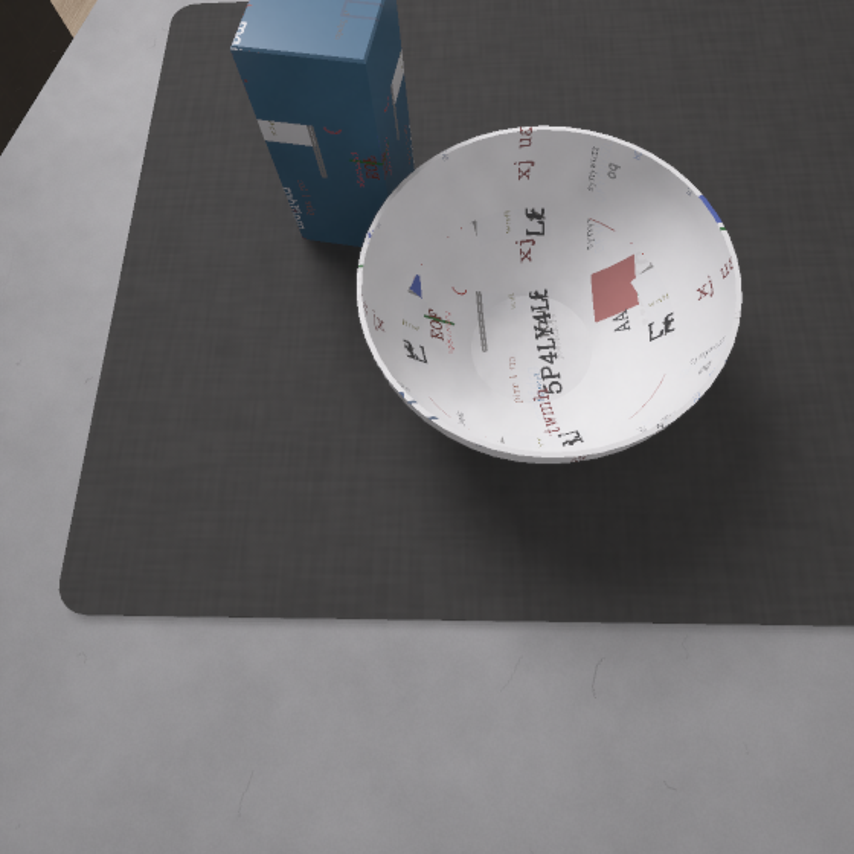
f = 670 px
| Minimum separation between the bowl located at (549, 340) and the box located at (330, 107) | 11mm |
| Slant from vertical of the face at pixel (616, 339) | 53° |
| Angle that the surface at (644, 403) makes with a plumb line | 38° |
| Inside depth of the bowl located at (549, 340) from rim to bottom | 54mm |
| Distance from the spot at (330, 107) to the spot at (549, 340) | 122mm |
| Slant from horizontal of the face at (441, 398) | 48° |
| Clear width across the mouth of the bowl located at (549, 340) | 125mm |
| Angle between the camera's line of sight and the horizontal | 70° |
